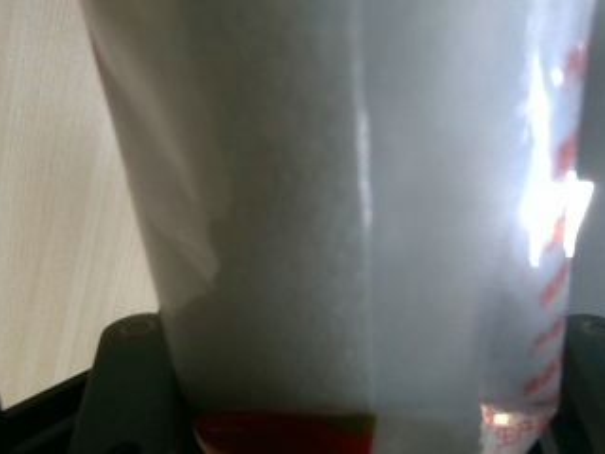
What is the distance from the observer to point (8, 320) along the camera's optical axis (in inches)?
7.21

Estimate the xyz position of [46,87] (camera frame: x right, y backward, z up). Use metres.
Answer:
(-0.106, -0.169, 0.057)

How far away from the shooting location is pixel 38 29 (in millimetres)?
159

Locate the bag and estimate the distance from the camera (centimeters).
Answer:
[348,207], 5.4 centimeters

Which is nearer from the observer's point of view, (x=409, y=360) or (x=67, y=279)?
(x=409, y=360)

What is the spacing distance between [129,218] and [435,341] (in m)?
0.227

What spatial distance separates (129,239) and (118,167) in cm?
5.0

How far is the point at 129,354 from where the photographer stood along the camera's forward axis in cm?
7.1

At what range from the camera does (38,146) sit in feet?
0.567

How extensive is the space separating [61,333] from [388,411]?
0.212m

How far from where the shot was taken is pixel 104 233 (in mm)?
232

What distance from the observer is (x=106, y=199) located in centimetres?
22.5

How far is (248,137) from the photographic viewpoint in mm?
51

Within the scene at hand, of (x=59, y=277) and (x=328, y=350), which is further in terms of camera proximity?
(x=59, y=277)

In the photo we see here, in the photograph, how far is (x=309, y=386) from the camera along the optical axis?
0.202 ft

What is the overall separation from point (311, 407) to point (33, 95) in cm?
16.9

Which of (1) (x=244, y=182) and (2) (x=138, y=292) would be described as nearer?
(1) (x=244, y=182)

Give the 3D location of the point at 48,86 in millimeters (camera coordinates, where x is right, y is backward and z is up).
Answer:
(-106, -170, 58)
